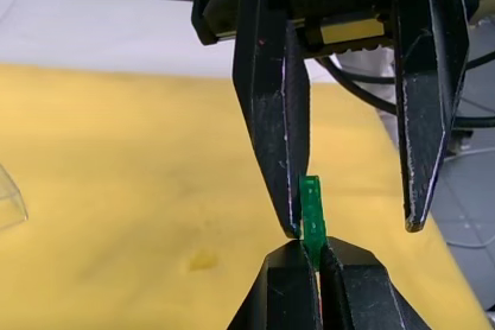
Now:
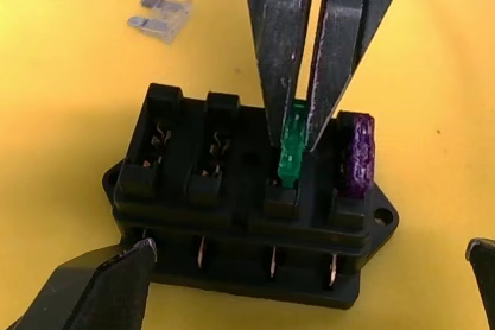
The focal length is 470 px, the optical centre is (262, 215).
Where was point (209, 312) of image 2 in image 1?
out of view
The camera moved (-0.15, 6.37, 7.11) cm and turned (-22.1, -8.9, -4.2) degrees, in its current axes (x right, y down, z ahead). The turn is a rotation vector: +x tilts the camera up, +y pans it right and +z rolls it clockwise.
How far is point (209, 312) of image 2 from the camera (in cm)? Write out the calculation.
In image 1: out of view, so can't triangulate
Depth ≈ 12.6 cm
